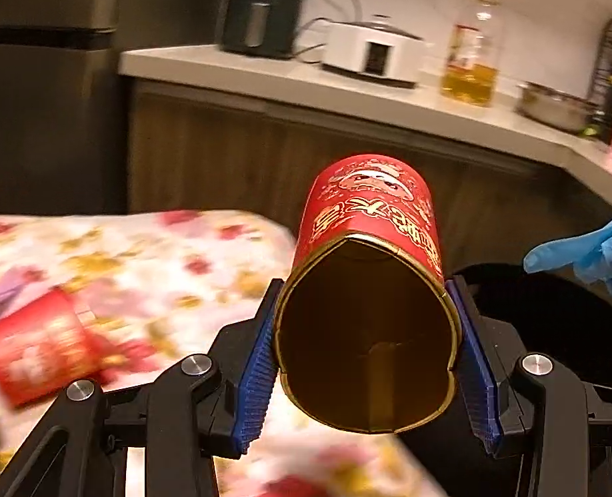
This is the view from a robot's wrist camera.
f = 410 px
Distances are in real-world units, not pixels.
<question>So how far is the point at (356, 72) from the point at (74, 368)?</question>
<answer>90.4 centimeters</answer>
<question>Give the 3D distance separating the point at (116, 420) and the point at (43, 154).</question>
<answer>91.4 centimeters</answer>
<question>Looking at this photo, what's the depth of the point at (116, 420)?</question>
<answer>7.5 centimeters</answer>
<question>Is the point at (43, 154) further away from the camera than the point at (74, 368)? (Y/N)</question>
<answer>Y</answer>
